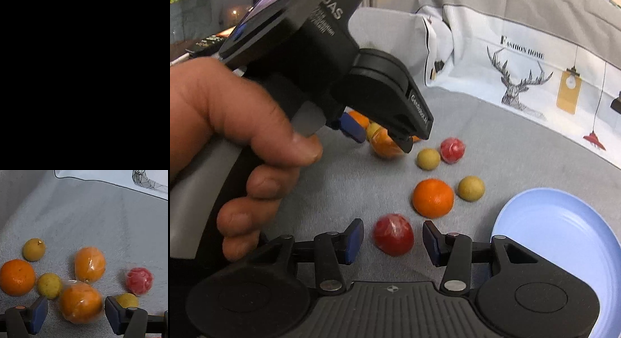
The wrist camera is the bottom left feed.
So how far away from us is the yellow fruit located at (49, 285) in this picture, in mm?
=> 181 millimeters
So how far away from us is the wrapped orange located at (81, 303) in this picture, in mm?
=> 153 millimeters
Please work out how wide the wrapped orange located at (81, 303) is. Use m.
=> 0.041 meters
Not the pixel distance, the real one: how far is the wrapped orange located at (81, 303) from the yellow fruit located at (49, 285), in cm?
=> 4.4 centimeters
